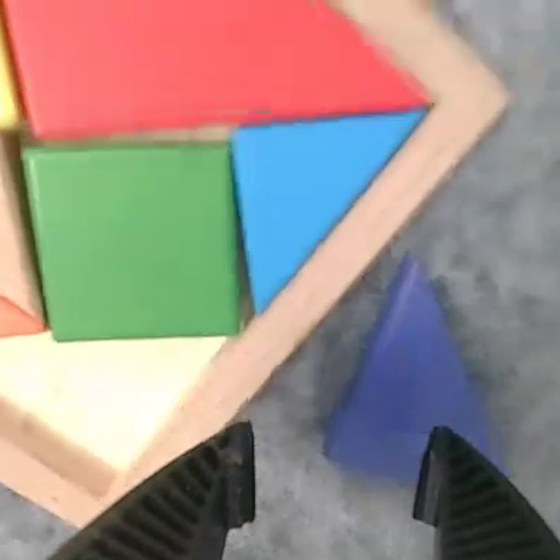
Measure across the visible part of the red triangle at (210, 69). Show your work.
Physical size ≈ 6.4 cm
Edge pixels: (16, 69), (396, 69)
Size in the image = 396 − 16 = 380 px
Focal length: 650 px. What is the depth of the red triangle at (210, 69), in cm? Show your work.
Depth = focal length × physical size ÷ size in the image = 650 × 6.4 ÷ 380 = 10.9 cm
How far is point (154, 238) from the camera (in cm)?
11.9
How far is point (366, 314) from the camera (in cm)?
13.9
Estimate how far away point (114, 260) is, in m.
0.120
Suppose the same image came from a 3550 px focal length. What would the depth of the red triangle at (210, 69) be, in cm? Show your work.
Depth = focal length × physical size ÷ size in the image = 3550 × 6.4 ÷ 380 = 59.8 cm
